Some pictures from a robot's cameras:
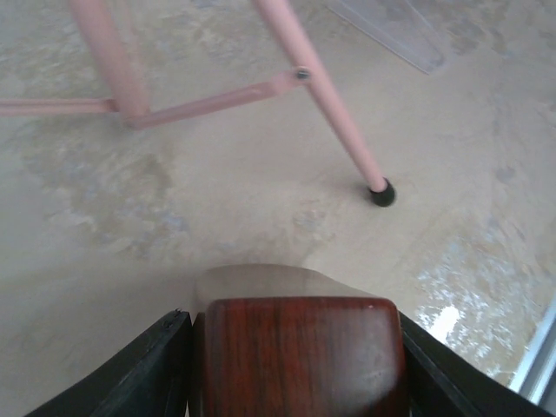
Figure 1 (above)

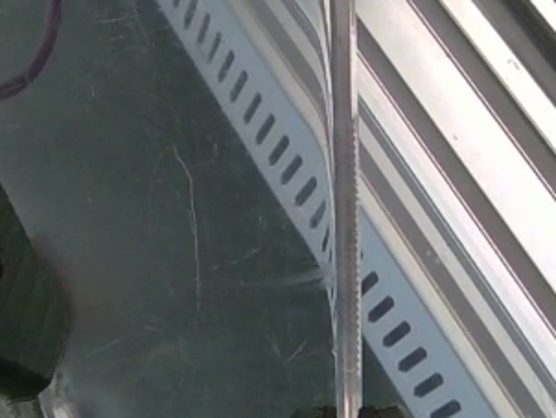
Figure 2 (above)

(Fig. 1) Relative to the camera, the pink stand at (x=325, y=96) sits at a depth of 19cm.
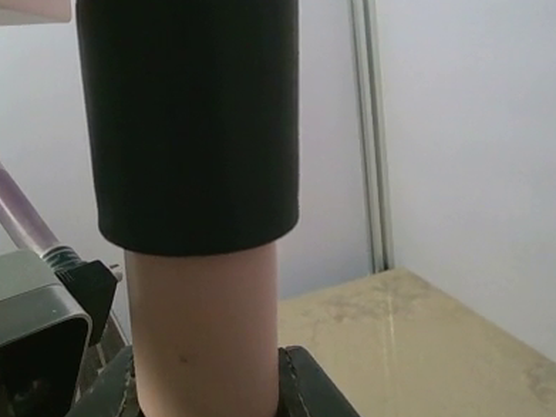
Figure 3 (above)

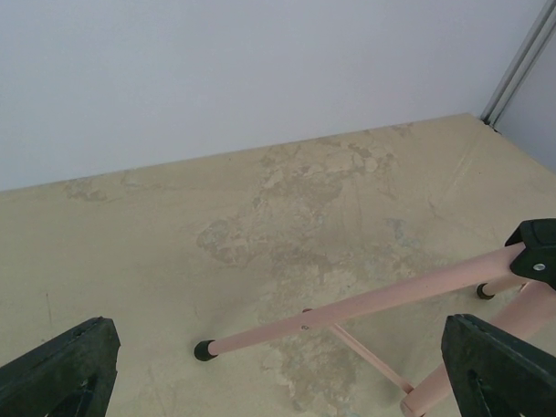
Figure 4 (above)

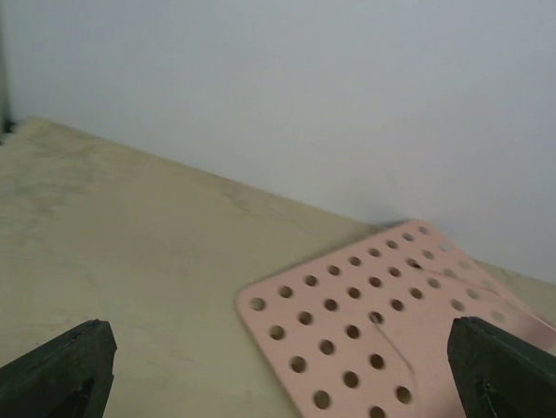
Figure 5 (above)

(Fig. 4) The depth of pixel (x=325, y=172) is 60cm.
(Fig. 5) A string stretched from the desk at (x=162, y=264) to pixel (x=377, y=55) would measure 37cm.
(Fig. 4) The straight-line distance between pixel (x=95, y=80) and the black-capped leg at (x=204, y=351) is 35cm.
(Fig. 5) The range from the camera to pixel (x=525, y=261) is 74cm.
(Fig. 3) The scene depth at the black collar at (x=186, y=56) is 6cm.
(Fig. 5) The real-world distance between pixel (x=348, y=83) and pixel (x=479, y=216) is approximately 36cm.
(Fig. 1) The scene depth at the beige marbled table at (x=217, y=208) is 28cm.
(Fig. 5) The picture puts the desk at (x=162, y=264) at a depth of 45cm.
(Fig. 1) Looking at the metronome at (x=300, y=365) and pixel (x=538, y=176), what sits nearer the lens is the metronome at (x=300, y=365).
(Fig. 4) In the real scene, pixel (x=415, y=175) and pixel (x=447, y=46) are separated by 24cm, point to point.
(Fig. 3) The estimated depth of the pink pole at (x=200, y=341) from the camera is 7cm.
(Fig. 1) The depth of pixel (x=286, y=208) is 29cm.
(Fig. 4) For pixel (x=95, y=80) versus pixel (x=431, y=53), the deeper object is pixel (x=431, y=53).
